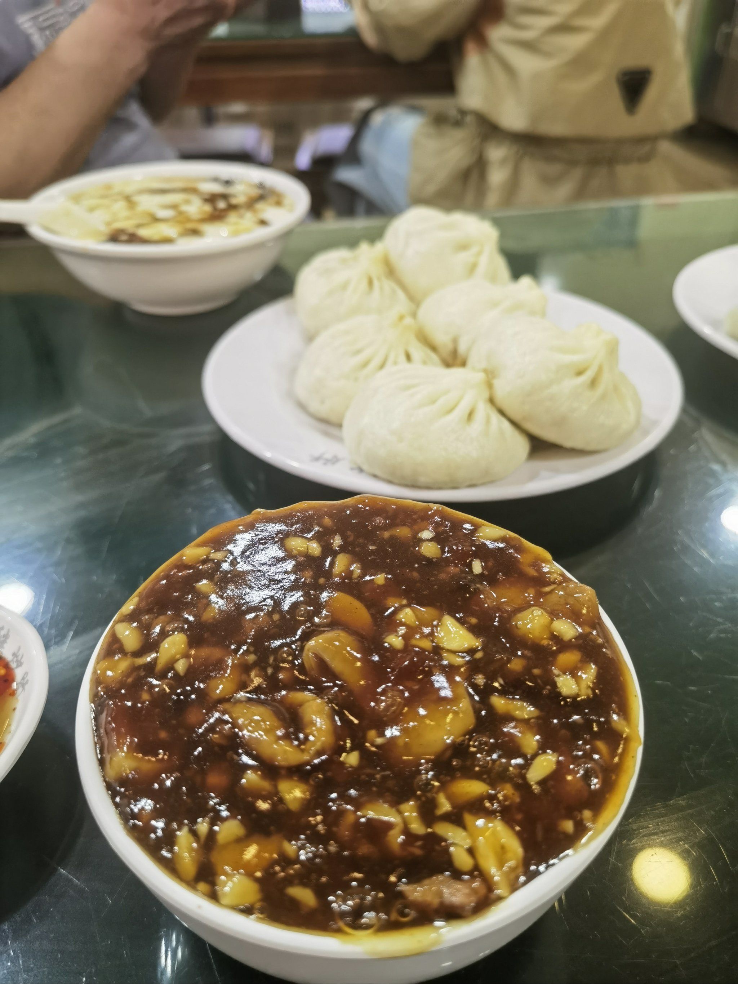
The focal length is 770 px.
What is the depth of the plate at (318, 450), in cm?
33.8
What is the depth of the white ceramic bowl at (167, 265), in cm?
41.7
